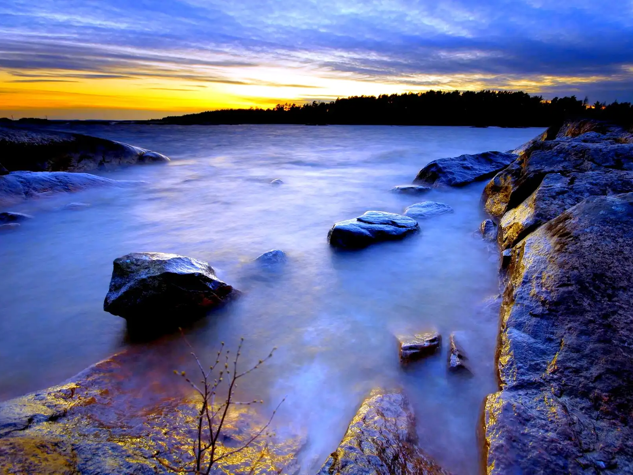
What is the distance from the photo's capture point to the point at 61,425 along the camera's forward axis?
2.31 meters

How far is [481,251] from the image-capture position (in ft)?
17.2

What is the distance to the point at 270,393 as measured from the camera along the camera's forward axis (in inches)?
115

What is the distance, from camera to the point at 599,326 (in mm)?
2449

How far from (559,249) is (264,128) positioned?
993 inches

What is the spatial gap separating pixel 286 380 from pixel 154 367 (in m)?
1.17

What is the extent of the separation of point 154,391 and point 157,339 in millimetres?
723

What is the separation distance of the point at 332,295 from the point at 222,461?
94.6 inches

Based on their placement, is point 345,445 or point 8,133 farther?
point 8,133

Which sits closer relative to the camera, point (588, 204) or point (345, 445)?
point (345, 445)

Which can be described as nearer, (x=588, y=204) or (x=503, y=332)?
(x=503, y=332)

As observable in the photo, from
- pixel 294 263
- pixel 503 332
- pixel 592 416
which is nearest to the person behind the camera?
pixel 592 416

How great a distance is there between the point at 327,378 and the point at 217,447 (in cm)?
106

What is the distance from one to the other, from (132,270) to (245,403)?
7.15ft

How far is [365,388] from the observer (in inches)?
114

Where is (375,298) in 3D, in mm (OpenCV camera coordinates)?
(699, 721, 4193)

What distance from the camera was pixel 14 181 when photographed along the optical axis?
862 cm

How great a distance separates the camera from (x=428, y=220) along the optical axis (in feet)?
21.6

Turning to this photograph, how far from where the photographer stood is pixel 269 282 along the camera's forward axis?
184 inches

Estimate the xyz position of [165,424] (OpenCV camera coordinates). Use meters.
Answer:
(-1.01, 1.25, 2.45)

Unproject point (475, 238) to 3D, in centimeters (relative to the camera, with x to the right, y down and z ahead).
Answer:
(262, 1, 576)

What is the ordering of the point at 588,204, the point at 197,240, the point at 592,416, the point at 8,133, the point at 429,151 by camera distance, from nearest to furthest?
the point at 592,416
the point at 588,204
the point at 197,240
the point at 8,133
the point at 429,151

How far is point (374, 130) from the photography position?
76.6 feet
